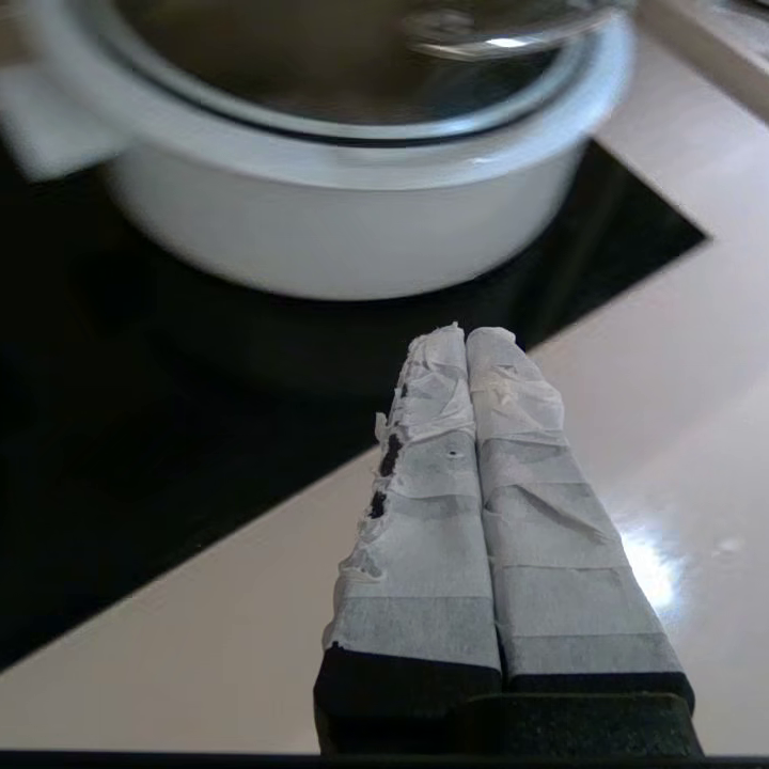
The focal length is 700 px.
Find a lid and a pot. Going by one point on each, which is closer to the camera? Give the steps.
Lid: at (299, 65), depth ≈ 49.3 cm
Pot: at (332, 195), depth ≈ 33.2 cm
Compare the depths: 33.2 < 49.3
Answer: pot
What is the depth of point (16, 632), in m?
0.302
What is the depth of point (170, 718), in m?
0.297
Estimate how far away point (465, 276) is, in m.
0.429
